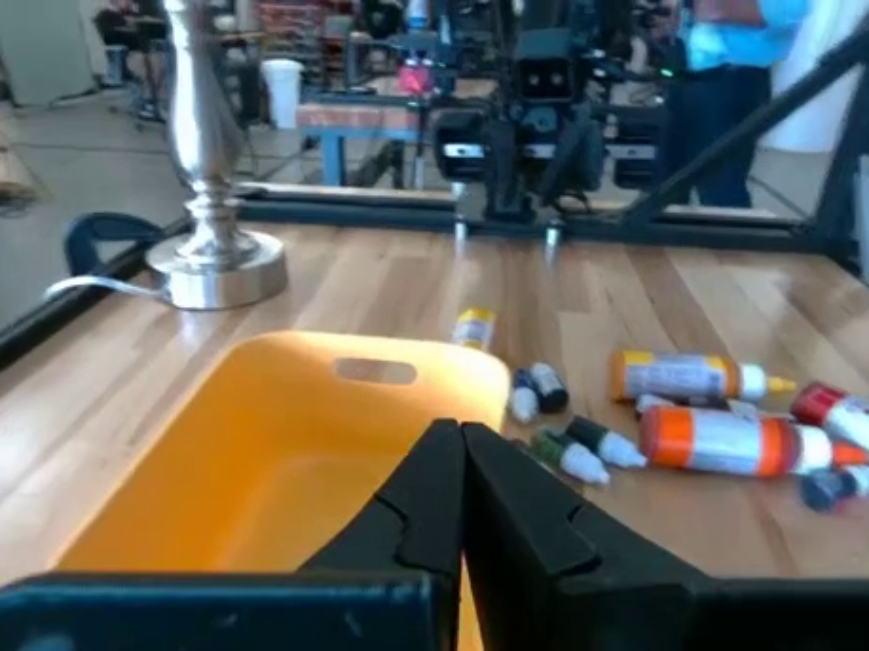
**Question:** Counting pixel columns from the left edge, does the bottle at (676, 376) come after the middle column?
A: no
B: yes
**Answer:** B

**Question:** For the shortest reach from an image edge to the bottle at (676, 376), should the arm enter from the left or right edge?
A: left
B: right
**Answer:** B

